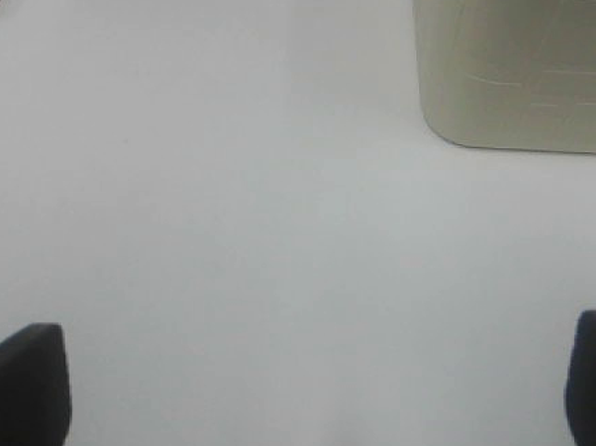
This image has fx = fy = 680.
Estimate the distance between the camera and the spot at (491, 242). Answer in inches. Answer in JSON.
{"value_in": 15.2}
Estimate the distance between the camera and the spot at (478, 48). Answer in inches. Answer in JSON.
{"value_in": 13.5}
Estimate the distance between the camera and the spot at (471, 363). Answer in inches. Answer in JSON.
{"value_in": 13.8}
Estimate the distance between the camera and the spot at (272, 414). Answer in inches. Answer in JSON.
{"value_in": 13.2}
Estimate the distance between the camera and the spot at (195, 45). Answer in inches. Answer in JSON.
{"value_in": 18.2}
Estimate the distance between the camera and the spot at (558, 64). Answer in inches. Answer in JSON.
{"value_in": 13.5}
